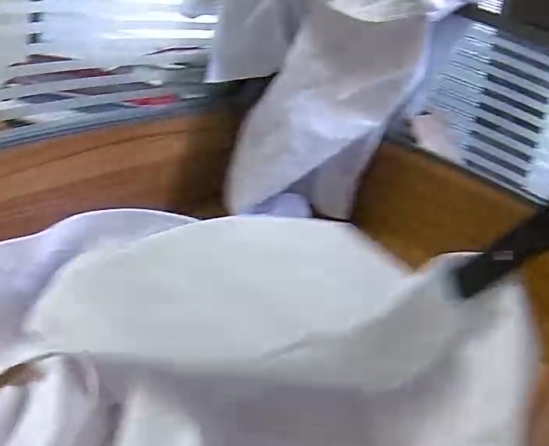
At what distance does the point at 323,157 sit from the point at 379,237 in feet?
0.555

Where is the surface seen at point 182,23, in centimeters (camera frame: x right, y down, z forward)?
(-9.2, -22.9, 63.6)

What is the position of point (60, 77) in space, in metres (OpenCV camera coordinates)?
(-0.193, -0.146, 0.523)

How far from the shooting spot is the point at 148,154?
2.149ft

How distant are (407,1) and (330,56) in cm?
12.8

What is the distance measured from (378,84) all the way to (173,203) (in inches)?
11.77

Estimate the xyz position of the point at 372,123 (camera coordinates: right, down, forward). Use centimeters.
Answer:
(12.6, -12.8, 72.9)

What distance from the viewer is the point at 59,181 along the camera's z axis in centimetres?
55.5

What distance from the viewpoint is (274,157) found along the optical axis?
742mm

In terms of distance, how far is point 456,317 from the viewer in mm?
276

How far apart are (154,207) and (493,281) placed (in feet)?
1.601

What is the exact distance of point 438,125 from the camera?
32.20 inches

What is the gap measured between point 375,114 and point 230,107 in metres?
0.183

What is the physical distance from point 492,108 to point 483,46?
0.088 meters

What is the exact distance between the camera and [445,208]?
799mm

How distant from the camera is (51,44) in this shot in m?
0.500

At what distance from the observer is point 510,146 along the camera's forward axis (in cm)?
78.3

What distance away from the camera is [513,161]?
0.783 m
